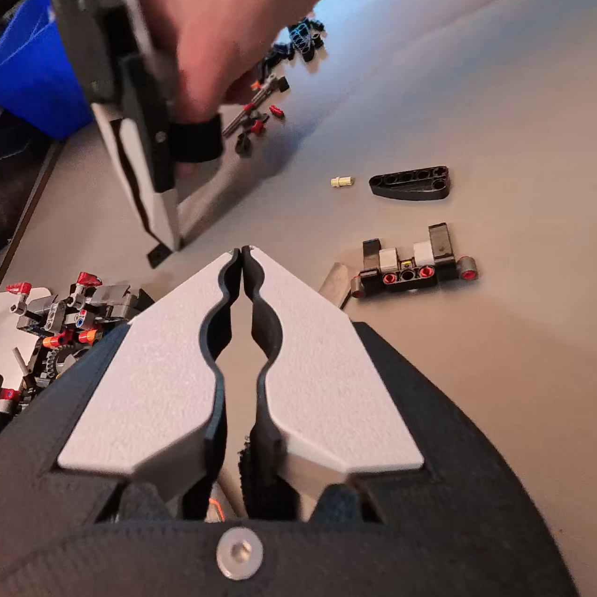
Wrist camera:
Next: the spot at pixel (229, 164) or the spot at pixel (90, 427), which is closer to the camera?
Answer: The spot at pixel (90, 427).
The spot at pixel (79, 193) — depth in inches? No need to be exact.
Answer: Around 15 in.
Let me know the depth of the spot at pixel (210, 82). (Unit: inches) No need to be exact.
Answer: Around 7 in.
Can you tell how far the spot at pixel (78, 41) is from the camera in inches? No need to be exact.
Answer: Around 7 in.
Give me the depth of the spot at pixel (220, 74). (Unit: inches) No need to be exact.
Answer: Around 7 in.
